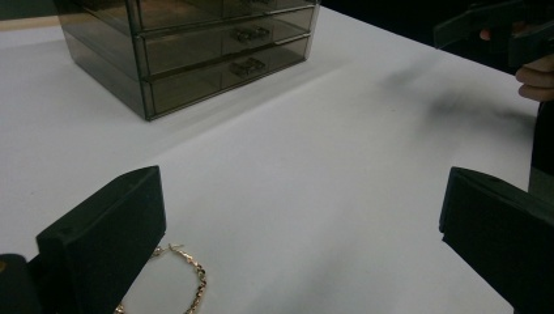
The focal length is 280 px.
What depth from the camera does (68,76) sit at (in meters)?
0.27

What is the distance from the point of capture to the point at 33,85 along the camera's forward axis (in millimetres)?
248

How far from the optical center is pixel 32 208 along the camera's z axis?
0.17 meters

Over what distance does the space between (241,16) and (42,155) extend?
0.621 ft

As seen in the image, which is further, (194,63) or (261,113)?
(261,113)

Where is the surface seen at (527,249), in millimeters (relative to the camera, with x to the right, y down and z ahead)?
(55, 20, 62)

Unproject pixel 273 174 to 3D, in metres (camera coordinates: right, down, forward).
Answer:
(-0.003, 0.013, 0.219)

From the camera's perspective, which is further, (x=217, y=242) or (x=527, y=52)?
(x=527, y=52)

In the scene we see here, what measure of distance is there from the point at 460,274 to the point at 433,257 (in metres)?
0.02

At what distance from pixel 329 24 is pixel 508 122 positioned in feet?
1.06

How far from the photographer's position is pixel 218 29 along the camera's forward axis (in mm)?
242

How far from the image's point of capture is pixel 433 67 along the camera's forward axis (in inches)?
17.33

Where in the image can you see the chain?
[203, 279]

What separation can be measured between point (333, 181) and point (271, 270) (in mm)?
90

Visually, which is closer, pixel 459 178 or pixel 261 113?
pixel 459 178

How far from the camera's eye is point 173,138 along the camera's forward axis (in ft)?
0.75

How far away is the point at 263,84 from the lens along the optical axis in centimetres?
31.8

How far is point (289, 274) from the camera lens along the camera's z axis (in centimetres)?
16.4
